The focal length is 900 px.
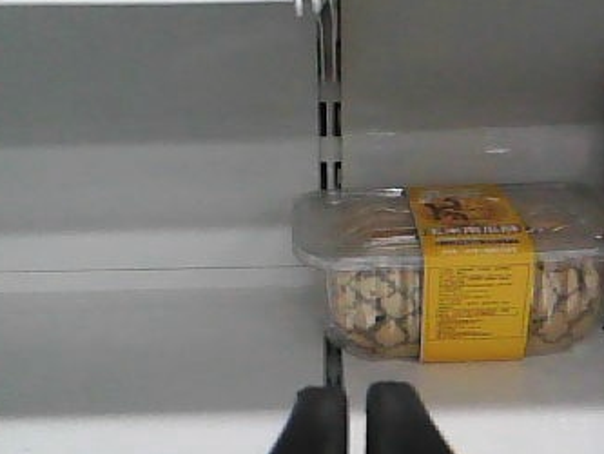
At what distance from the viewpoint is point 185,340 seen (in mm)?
679

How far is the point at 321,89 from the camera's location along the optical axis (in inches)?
27.74

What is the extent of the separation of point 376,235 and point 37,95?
11.71 inches

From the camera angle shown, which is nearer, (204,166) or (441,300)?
(441,300)

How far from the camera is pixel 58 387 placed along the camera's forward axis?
0.621 meters

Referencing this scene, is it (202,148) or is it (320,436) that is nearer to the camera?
(320,436)

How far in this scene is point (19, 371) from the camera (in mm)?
647

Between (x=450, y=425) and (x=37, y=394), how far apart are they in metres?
0.277

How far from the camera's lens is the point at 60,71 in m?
0.709

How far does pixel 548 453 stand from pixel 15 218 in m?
0.468

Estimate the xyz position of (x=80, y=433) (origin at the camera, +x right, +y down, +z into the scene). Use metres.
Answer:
(-0.136, 0.127, 0.565)

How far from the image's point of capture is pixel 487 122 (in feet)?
2.314

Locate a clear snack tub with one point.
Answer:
(470, 276)

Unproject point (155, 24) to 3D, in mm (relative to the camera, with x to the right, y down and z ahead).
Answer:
(-111, -154, 693)

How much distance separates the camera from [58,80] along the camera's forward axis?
0.712 meters

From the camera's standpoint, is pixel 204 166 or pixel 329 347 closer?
pixel 329 347

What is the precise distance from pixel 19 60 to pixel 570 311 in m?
0.453

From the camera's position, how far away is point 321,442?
9.8cm
